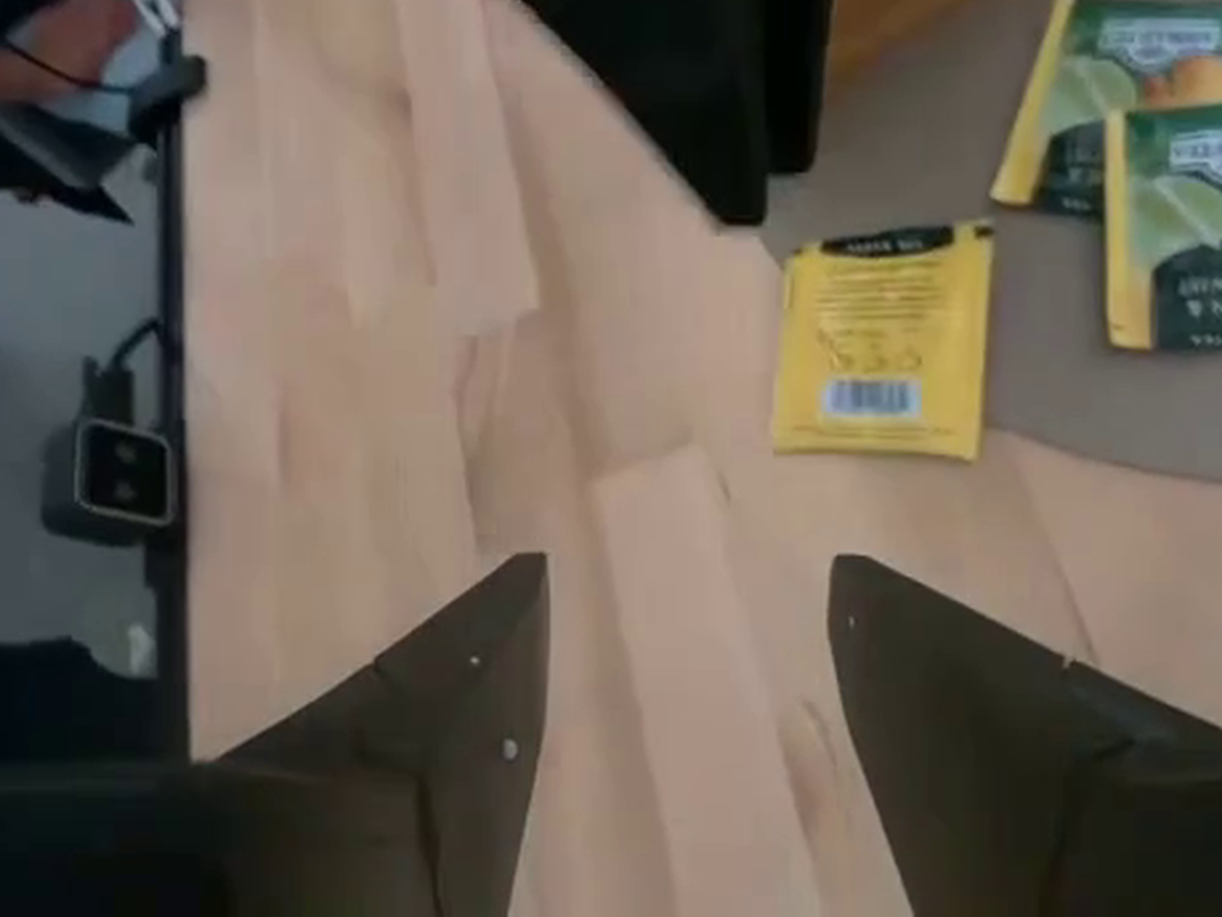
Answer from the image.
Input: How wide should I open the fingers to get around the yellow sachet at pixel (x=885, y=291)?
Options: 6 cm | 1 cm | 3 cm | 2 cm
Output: 6 cm
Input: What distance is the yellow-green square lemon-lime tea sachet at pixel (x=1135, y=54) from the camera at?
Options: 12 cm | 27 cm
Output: 27 cm
